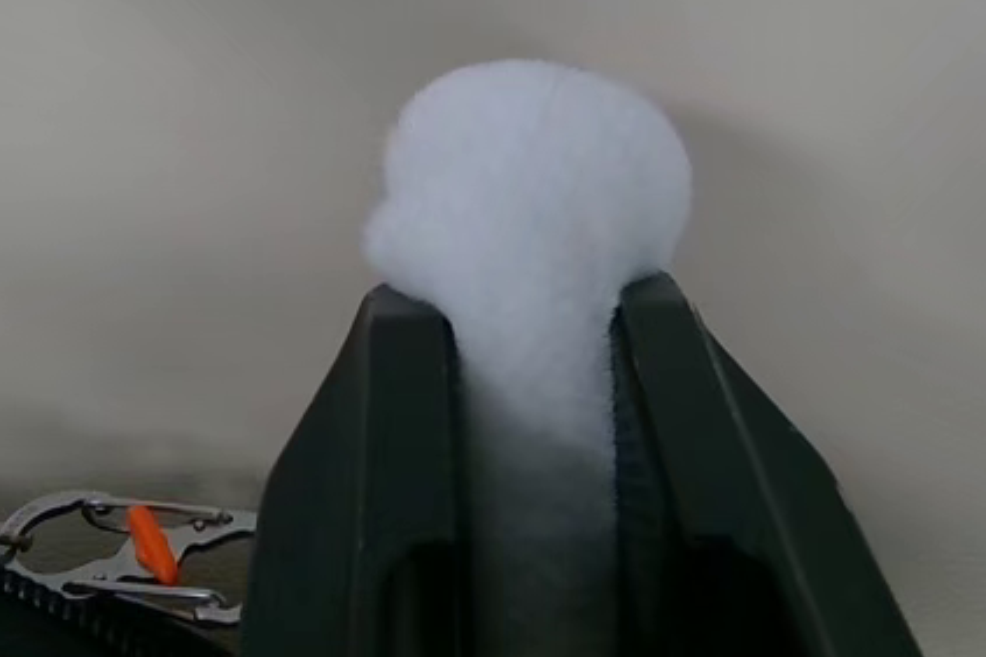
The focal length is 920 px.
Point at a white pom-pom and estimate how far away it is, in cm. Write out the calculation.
Pixel: (539, 182)
Edges: (478, 622), (545, 64)
Size in the image = √((545 - 478)² + (622 - 64)²) = 562 px
Physical size ≈ 4.8 cm
Depth = focal length × physical size / size in the image = 920 × 4.8 / 562 = 7.9 cm
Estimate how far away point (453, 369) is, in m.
0.069
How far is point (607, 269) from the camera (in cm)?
7.5
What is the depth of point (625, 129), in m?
0.083
